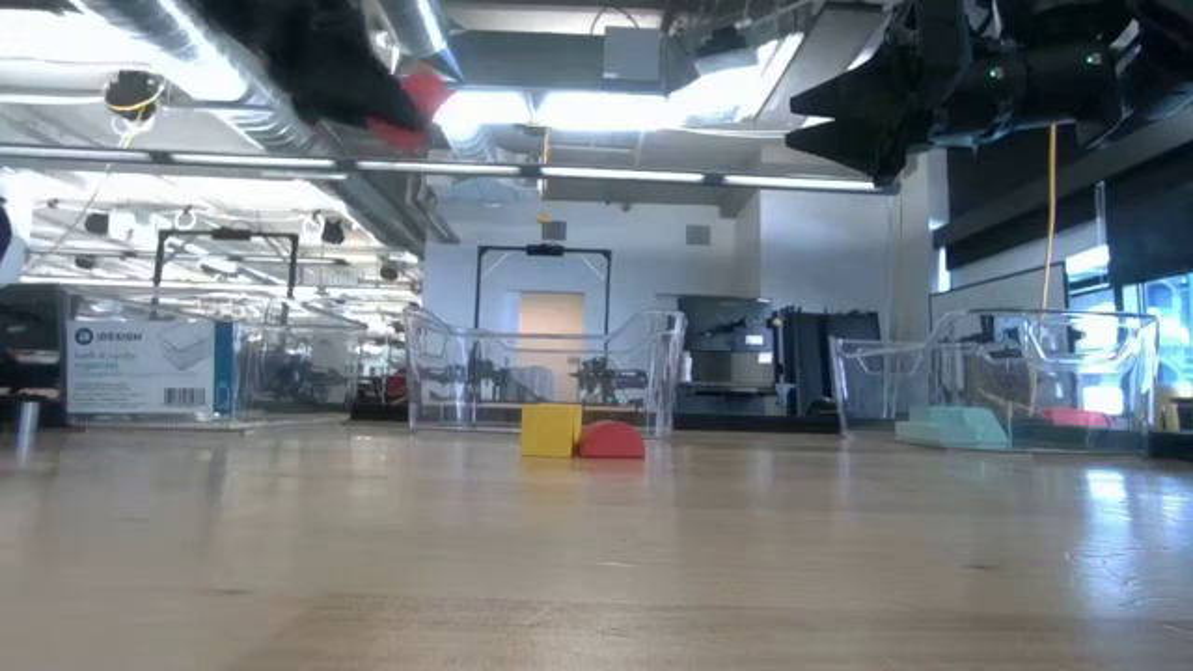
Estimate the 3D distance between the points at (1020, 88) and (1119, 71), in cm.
7.9
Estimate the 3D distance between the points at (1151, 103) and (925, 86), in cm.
18.7
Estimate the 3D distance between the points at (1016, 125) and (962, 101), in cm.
4.8
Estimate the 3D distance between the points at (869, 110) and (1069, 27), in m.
0.158
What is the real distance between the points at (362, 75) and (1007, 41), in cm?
47.2
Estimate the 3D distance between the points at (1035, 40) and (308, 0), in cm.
48.8
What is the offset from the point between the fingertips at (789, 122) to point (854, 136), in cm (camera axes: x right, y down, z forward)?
5.9, 0.6, 1.8
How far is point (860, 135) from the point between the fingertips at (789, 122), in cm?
6.6
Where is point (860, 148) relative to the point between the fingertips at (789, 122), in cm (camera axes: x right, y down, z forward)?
6.3, 1.6, 1.6
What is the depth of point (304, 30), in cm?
35.6
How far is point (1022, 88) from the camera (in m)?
0.417
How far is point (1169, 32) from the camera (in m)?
0.385
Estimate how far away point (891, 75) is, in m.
0.413
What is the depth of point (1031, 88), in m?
0.416
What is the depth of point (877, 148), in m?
0.496
